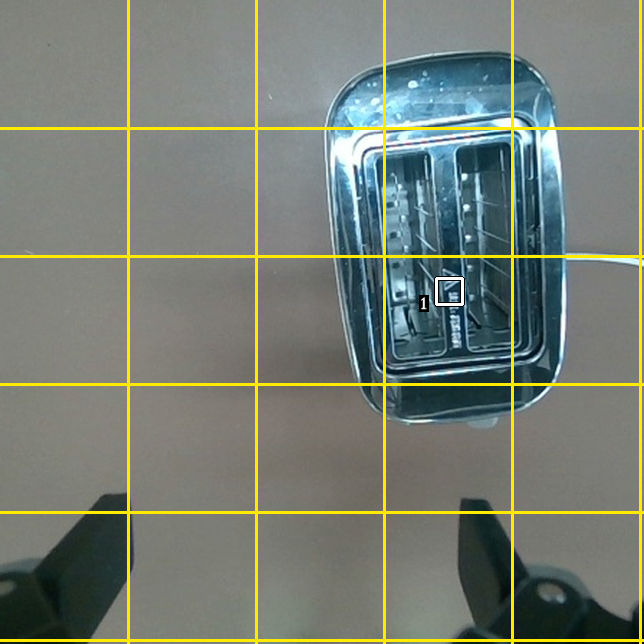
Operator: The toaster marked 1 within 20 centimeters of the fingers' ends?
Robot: no
